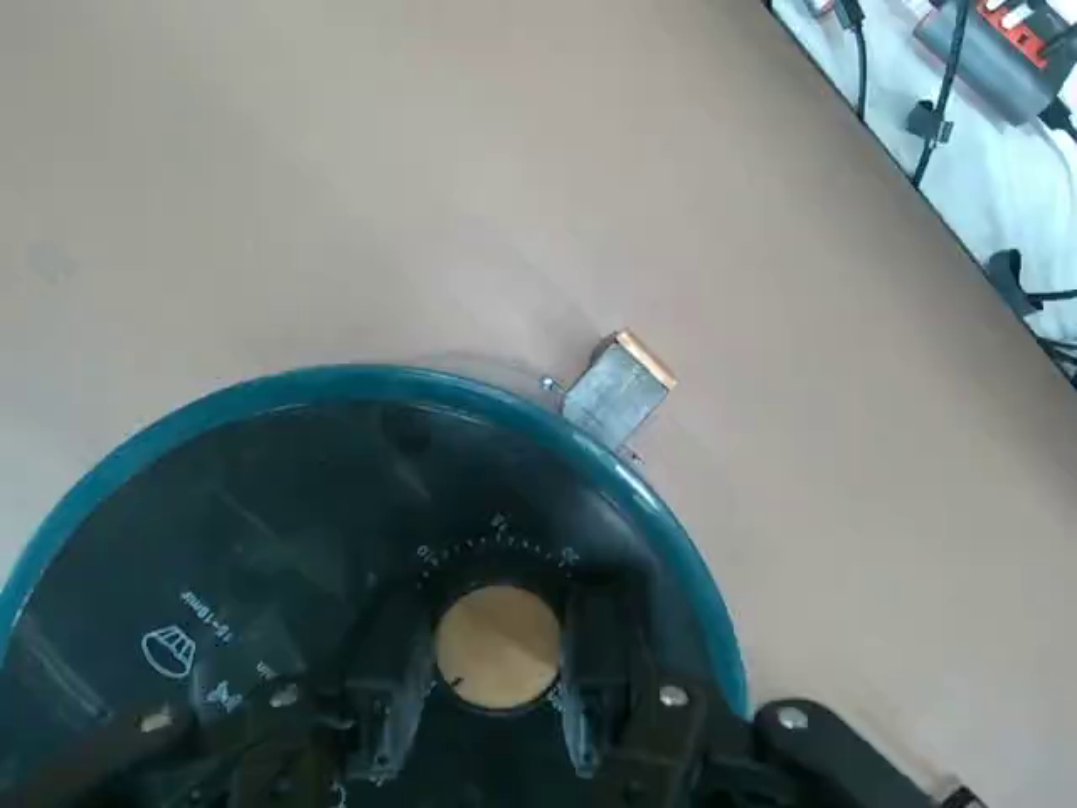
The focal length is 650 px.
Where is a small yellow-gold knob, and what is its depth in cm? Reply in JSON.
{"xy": [497, 647], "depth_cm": 15.3}
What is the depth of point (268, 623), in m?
0.170
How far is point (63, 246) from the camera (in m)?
0.416
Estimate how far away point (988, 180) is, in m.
0.428
